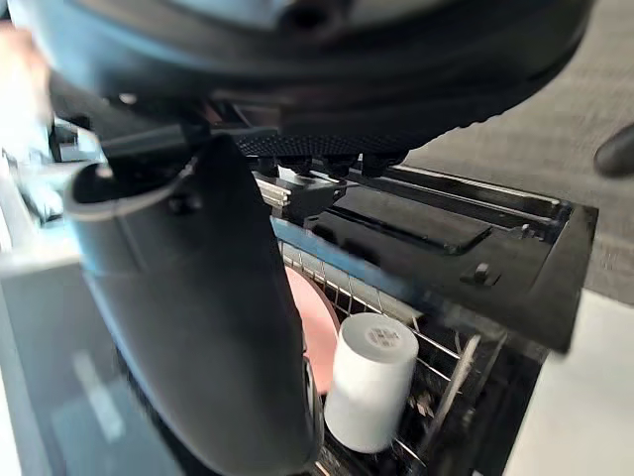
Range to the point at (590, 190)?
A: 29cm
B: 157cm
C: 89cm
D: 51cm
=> D
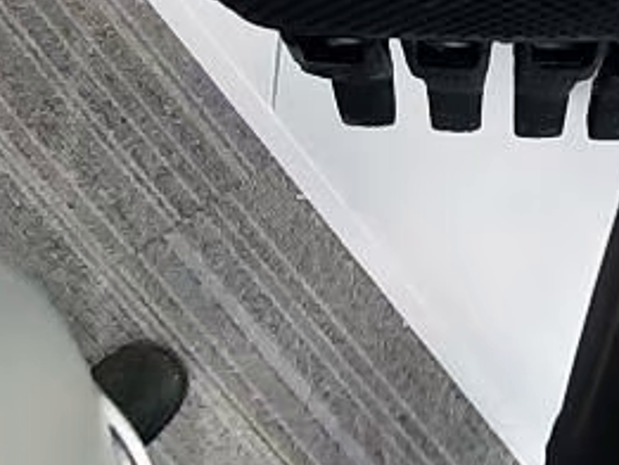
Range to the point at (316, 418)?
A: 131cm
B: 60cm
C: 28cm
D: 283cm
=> B
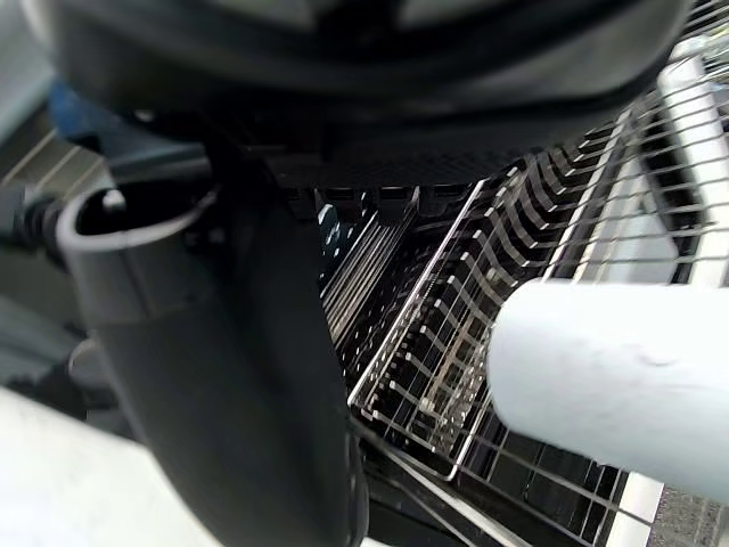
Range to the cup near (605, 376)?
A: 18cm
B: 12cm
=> B
